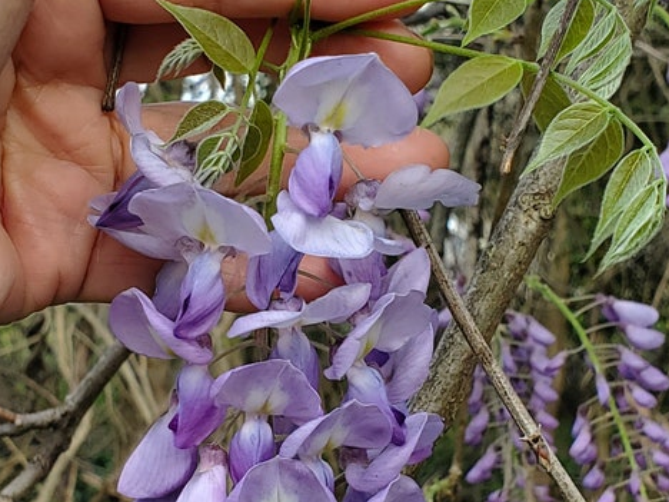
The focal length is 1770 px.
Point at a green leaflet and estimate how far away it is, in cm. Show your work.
Pixel: (631, 206)
Endpoints: (608, 269), (651, 148)
Span in the image = sqrt((651 - 608)^2 + (269 - 148)^2) = 128 px
Actual span ≈ 2.4 cm
Distance from the camera = focal length * actual span / span in the image = 1770 * 2.4 / 128 = 33.2 cm
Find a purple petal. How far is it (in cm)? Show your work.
Pixel: (348, 99)
Endpoints: (279, 82), (416, 115)
Span in the image = sqrt((416 - 279)^2 + (115 - 82)^2) = 141 px
Actual span ≈ 2.7 cm
Distance from the camera = focal length * actual span / span in the image = 1770 * 2.7 / 141 = 33.9 cm
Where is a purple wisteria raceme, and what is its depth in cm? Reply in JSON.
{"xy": [296, 486], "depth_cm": 31.3}
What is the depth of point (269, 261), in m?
0.326
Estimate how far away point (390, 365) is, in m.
0.343
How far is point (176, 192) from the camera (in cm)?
32.5
